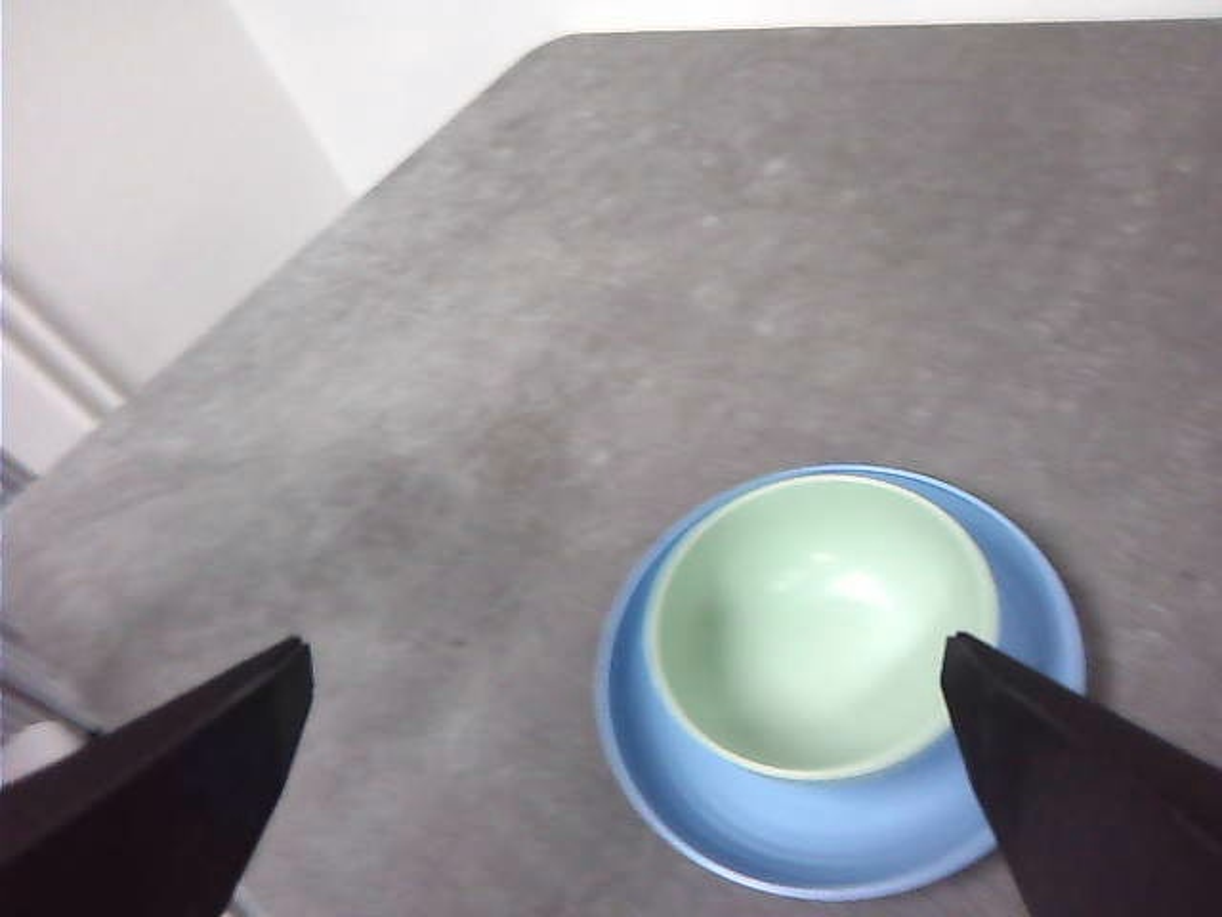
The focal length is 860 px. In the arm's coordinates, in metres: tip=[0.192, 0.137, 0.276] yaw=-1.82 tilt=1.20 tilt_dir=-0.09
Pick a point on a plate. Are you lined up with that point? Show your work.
Plate: pixel (800, 853)
Where the gripper would land if lowered straight down: below the image
Gap right in the image: about -0.023 m
Gap up in the image: about 0.066 m
Image right, in the arm's axes = (cos(yaw), sin(yaw)) = (cos(-1.82), sin(-1.82)) = (-0.247, -0.969)
Image up, in the arm's axes = (-sin(yaw), cos(yaw)) = (0.969, -0.247)
Move = gap right * image right + gap up * image up = -0.023 * (-0.247, -0.969) + 0.066 * (0.969, -0.247) = (0.070, 0.006) m
New position = tip + move = (0.192, 0.137) + (0.070, 0.006) = (0.262, 0.143) m
Distance to move = sqrt(0.070^2 + 0.006^2) = 0.070 m
Lined up (within 0.02 m)? 0.070 >= 0.02, so no
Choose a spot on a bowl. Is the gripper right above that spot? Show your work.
Bowl: pixel (816, 627)
Where the gripper would land if lowered straight down: below the image
Gap right in the image: about -0.001 m
Gap up in the image: about 0.163 m
Image right, in the arm's axes = (cos(yaw), sin(yaw)) = (cos(-1.82), sin(-1.82)) = (-0.247, -0.969)
Image up, in the arm's axes = (-sin(yaw), cos(yaw)) = (0.969, -0.247)
Move = gap right * image right + gap up * image up = -0.001 * (-0.247, -0.969) + 0.163 * (0.969, -0.247) = (0.158, -0.039) m
New position = tip + move = (0.192, 0.137) + (0.158, -0.039) = (0.350, 0.098) m
Distance to move = sqrt(0.158^2 + (-0.039)^2) = 0.163 m
Lined up (within 0.02 m)? 0.163 >= 0.02, so no
